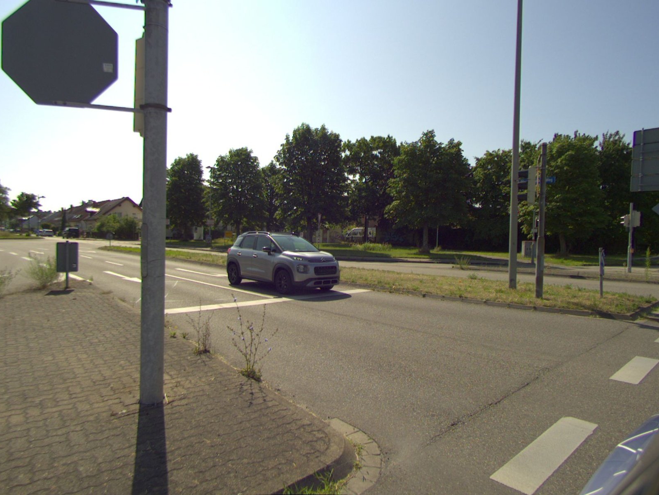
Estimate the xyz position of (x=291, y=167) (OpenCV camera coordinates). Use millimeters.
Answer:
(-3575, -7194, 38053)

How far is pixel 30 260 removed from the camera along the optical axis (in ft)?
32.1

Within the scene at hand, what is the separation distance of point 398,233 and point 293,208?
55.2 feet

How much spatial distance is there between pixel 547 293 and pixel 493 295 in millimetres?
1315

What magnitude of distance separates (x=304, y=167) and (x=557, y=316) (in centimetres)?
3132

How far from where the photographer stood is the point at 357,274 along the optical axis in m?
14.5

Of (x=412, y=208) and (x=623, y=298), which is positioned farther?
(x=412, y=208)

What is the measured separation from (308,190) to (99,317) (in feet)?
108

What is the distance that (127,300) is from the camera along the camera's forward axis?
9039mm

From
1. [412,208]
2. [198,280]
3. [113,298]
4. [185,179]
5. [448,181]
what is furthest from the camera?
[185,179]

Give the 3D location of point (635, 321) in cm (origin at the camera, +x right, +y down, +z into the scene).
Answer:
(564, 132, 796)

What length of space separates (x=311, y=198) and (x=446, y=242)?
85.1 ft

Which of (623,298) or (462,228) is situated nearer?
(623,298)

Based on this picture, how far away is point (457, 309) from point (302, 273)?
383 cm

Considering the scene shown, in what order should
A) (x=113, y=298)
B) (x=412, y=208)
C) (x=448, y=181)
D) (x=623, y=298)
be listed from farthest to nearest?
(x=412, y=208) > (x=448, y=181) > (x=623, y=298) > (x=113, y=298)

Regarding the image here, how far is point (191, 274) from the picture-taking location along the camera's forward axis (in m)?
15.4

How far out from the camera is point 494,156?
48.5 m

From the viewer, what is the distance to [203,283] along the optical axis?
41.6ft

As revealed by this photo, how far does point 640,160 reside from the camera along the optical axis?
20.6 meters

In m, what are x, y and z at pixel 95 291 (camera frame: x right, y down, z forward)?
(-5.71, 1.04, 9.63)

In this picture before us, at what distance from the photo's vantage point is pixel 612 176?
41.5 m

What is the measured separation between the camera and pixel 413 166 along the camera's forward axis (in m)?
33.4

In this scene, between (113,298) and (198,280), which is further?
(198,280)
